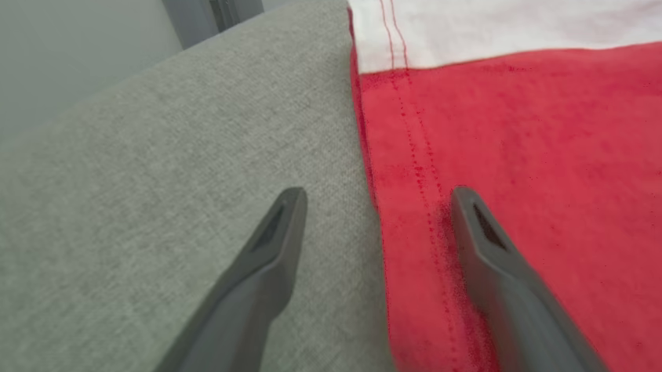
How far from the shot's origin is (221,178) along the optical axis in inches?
5.77

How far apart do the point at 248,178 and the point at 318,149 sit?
27 millimetres

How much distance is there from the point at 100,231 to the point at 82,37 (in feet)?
1.084

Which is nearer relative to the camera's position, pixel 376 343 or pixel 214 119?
pixel 376 343

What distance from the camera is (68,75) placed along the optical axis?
0.401 m

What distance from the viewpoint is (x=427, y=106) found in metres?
0.134

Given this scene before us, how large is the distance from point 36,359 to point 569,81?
0.646 feet

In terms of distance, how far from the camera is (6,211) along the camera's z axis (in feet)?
0.488

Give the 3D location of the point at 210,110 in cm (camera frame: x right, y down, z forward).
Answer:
(-4.8, -3.1, 16.3)

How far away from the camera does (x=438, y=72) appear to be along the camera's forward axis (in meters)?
0.144

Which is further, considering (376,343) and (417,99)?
(417,99)

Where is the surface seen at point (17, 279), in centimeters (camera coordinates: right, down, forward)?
(-9.9, 3.0, 13.5)

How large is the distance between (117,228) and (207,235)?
0.104 feet

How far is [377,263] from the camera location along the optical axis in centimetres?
11.9

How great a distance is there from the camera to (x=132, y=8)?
0.396 meters

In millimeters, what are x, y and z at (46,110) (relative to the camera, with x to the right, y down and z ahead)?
(-277, -75, 410)

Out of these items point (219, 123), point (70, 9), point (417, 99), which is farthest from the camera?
point (70, 9)

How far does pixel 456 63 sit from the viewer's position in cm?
14.5

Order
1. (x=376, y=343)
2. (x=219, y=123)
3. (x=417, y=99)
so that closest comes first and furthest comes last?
1. (x=376, y=343)
2. (x=417, y=99)
3. (x=219, y=123)

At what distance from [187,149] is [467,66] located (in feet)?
0.372

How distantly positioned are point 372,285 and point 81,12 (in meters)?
0.397

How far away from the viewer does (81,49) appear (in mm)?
393
